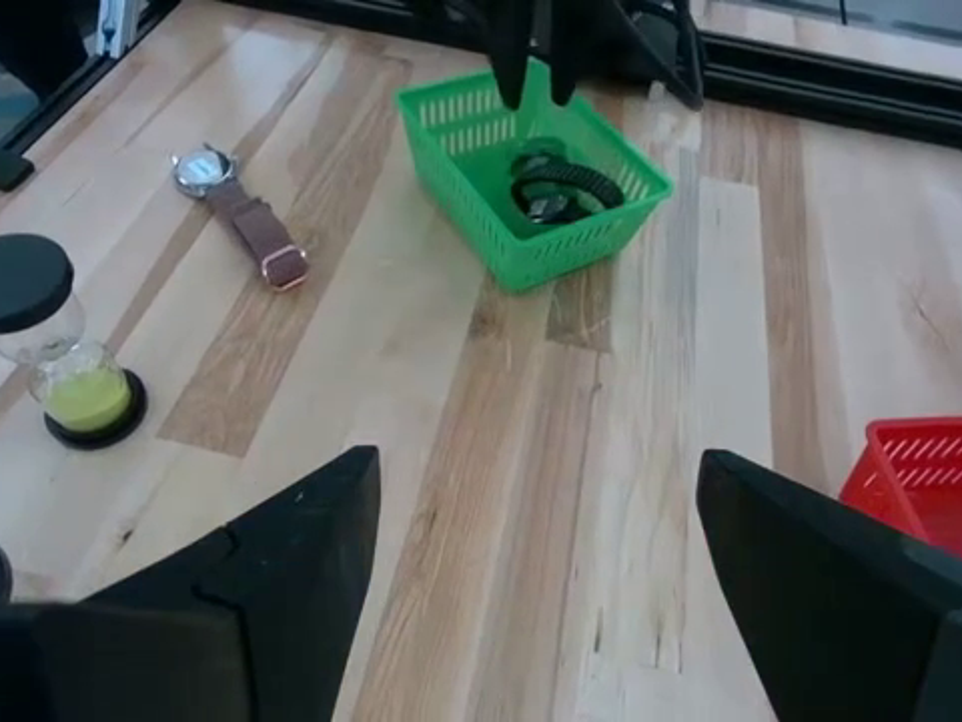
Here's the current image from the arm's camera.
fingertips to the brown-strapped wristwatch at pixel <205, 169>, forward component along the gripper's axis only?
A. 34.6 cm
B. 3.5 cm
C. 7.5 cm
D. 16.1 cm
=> A
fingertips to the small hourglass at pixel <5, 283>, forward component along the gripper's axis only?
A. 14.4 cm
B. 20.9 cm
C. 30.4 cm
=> A
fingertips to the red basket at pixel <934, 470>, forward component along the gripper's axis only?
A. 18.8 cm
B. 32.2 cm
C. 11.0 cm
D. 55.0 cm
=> A
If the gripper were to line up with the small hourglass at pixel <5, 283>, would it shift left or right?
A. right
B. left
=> B
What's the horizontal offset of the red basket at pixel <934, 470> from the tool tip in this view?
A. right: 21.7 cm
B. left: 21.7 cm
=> A
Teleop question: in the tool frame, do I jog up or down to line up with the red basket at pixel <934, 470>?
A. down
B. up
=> A
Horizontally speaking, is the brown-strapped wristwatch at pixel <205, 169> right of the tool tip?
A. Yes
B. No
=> B
